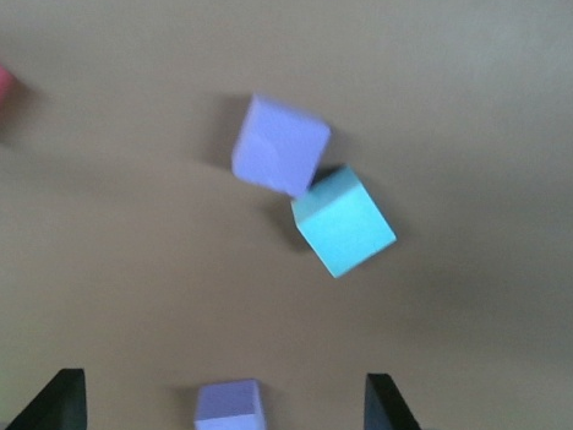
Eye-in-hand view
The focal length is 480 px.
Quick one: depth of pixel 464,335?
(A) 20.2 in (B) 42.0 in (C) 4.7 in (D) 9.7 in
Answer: A
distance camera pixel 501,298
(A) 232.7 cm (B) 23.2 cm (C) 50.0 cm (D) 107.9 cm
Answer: C
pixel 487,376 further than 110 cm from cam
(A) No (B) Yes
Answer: A
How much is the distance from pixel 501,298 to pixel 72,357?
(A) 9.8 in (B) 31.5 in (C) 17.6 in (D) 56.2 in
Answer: C
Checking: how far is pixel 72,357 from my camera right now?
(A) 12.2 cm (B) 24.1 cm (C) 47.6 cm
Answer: C
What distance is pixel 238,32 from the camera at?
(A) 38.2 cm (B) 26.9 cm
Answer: A
